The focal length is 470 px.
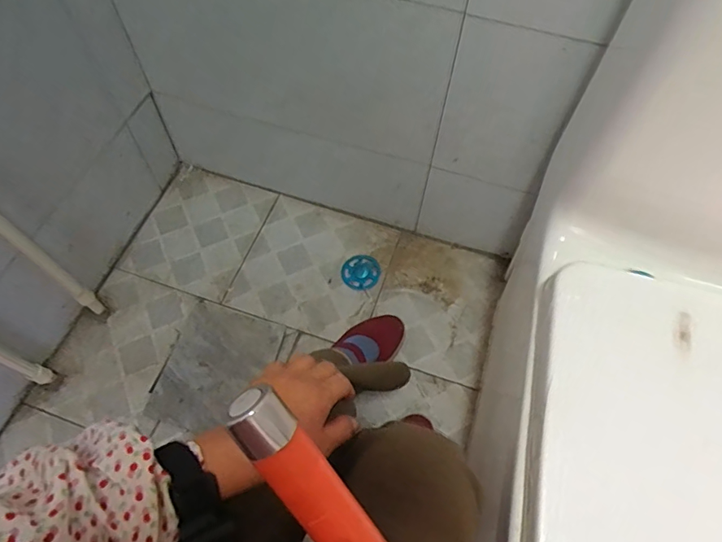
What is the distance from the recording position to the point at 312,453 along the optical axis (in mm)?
242

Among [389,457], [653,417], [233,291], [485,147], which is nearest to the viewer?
[389,457]

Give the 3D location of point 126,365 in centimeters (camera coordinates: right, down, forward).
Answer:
(-45.1, 18.2, 91.4)

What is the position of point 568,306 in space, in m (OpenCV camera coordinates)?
(0.218, 0.037, 0.498)

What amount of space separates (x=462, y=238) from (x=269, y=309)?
435mm

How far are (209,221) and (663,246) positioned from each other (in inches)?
32.44

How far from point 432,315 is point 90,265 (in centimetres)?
70.3

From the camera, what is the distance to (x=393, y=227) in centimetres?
107.2

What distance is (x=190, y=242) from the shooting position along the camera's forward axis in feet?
3.40

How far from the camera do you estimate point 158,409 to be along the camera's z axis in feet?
2.92

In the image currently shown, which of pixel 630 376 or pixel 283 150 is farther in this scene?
pixel 283 150

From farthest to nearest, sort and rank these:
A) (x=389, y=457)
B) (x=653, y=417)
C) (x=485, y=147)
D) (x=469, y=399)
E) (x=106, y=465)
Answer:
1. (x=469, y=399)
2. (x=485, y=147)
3. (x=653, y=417)
4. (x=389, y=457)
5. (x=106, y=465)

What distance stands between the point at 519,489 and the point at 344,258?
629 mm

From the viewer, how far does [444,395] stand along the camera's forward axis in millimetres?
894

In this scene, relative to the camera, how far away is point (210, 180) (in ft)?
3.43

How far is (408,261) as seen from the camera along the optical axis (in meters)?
1.03

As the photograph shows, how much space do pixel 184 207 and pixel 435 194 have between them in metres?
0.53

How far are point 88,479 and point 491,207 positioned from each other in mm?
789

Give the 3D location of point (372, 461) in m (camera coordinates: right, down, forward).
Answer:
(0.010, 0.165, 0.412)

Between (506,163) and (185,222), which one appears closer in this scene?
(506,163)

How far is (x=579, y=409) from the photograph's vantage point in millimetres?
458

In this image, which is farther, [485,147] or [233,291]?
[233,291]

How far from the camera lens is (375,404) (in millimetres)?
881
